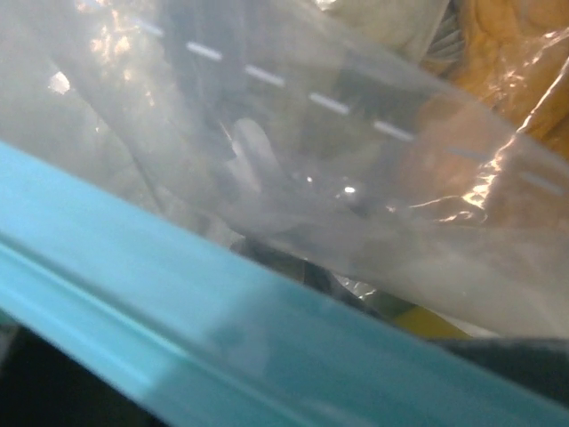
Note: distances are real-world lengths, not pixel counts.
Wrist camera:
How far off is the spot at x=172, y=140 from the spot at x=241, y=97?

2.9 centimeters

What is the distance between the camera and the spot at x=124, y=33?

11.8 centimeters

Depth reading at the spot at x=172, y=140?

13.2 centimeters

Estimate the distance from the camera to the spot at x=233, y=205.

13.6 centimeters

